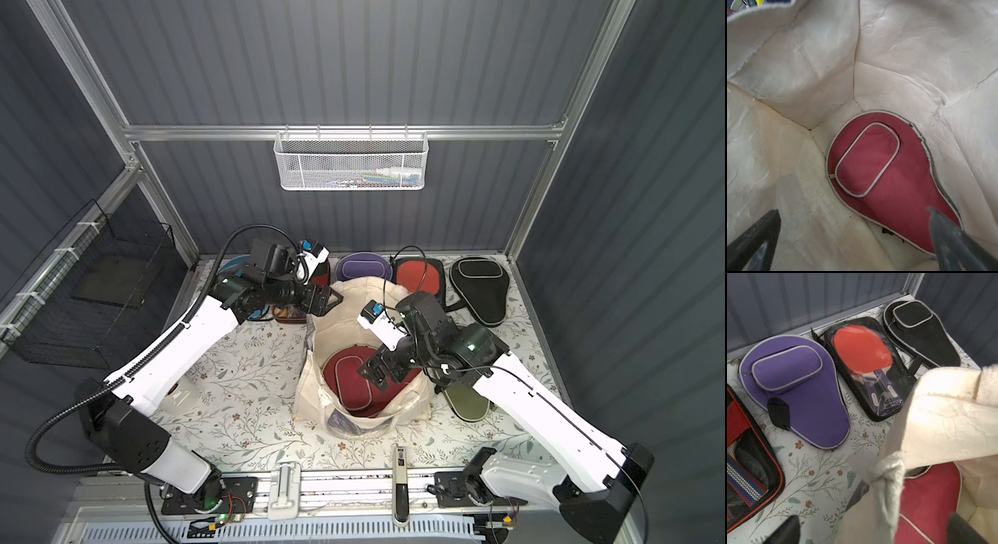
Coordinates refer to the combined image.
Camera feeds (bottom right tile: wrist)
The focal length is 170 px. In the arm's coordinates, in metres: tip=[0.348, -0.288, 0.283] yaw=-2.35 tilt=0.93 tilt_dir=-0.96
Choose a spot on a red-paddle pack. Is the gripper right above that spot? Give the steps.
Red-paddle pack: pixel (866, 361)
Where the gripper would land: (840, 515)
Error right in the picture ≈ 0.037 m
Error up in the picture ≈ 0.327 m
Picture right, in the arm's axes = (cos(yaw), sin(yaw)) = (cos(-2.35), sin(-2.35)) = (-0.703, -0.711)
Picture up, in the arm's axes = (-sin(yaw), cos(yaw)) = (0.711, -0.703)
Move = error right × picture right + error up × picture up = 0.037 × (-0.703, -0.711) + 0.327 × (0.711, -0.703) = (0.206, -0.256) m
Target = tip + move = (0.348, -0.288) + (0.206, -0.256) = (0.554, -0.544) m
Length of the move = √(0.206² + (-0.256)²) = 0.329 m
Lined up (within 0.02 m)? 0.329 ≥ 0.02, so no
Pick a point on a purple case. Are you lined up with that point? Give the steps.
Purple case: pixel (797, 387)
Where the gripper would land: (840, 515)
Error right in the picture ≈ -0.114 m
Error up in the picture ≈ 0.238 m
Picture right, in the arm's axes = (cos(yaw), sin(yaw)) = (cos(-2.35), sin(-2.35)) = (-0.703, -0.711)
Picture up, in the arm's axes = (-sin(yaw), cos(yaw)) = (0.711, -0.703)
Move = error right × picture right + error up × picture up = -0.114 × (-0.703, -0.711) + 0.238 × (0.711, -0.703) = (0.249, -0.086) m
Target = tip + move = (0.348, -0.288) + (0.249, -0.086) = (0.597, -0.374) m
Length of the move = √(0.249² + (-0.086)²) = 0.263 m
Lined up (within 0.02 m)? 0.263 ≥ 0.02, so no
